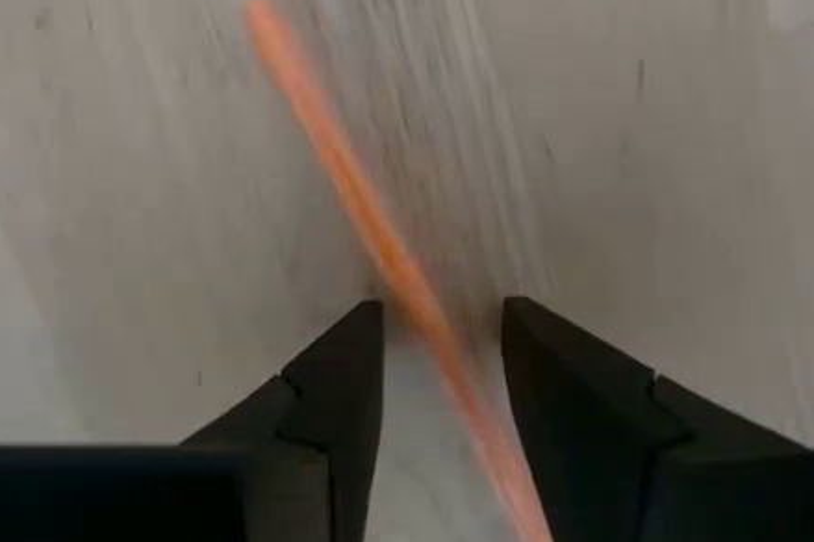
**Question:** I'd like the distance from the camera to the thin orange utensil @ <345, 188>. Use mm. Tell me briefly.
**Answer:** Looks like 102 mm.

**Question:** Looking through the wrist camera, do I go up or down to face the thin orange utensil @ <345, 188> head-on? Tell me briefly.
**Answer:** Nudge it up.

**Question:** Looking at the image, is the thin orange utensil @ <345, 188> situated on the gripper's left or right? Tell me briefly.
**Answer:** Left, as far as I can tell.

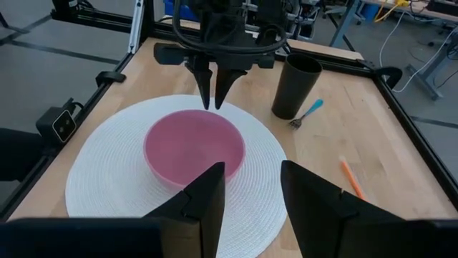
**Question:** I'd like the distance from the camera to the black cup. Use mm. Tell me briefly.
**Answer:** Looks like 461 mm.

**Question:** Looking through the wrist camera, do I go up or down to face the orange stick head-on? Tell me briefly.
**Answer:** Nudge it down.

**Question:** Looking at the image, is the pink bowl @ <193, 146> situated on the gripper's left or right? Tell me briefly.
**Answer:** Left, as far as I can tell.

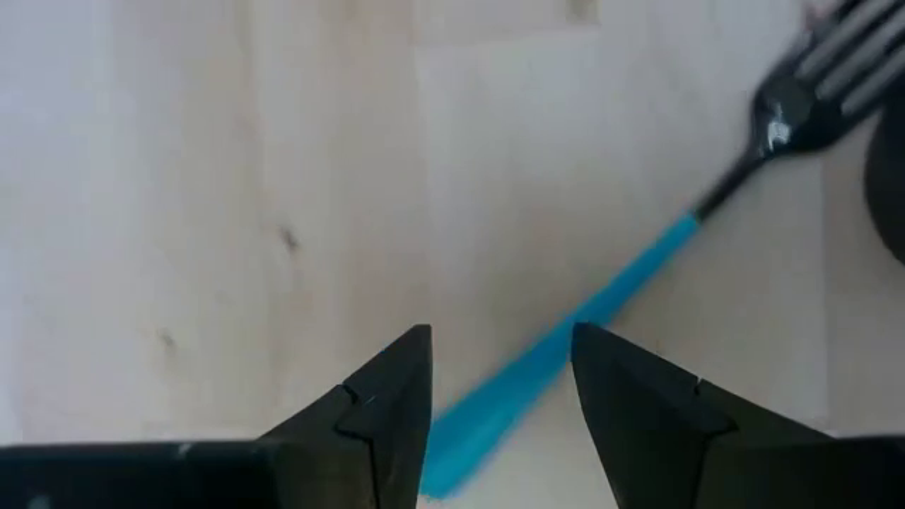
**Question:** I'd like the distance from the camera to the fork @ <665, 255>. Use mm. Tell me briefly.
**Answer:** Looks like 112 mm.

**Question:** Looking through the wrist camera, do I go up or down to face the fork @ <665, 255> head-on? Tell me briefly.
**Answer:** Nudge it up.

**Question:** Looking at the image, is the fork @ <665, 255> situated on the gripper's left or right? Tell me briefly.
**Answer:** Right, as far as I can tell.

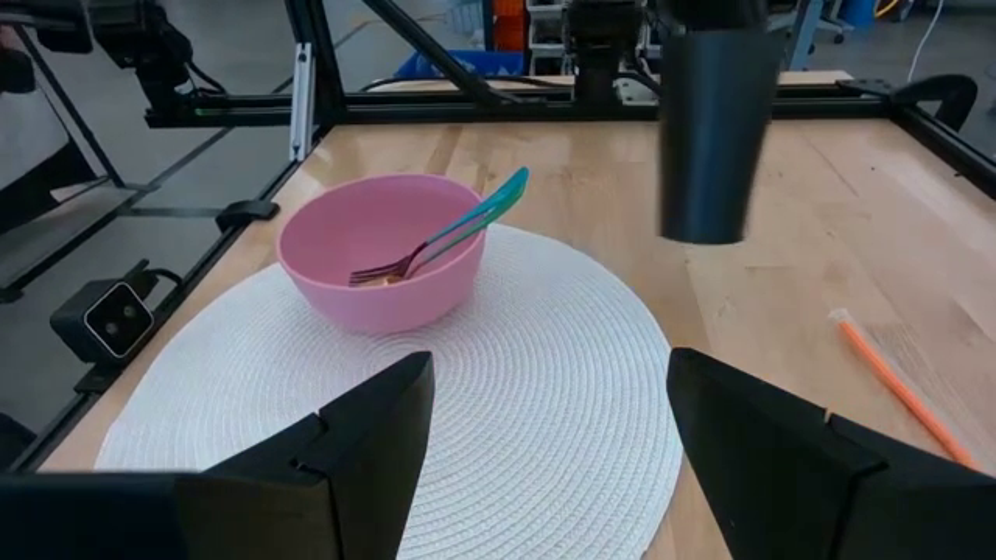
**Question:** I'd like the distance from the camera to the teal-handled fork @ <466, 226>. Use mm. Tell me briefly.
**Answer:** Looks like 361 mm.

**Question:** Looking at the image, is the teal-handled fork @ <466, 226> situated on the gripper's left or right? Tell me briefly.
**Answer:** Left, as far as I can tell.

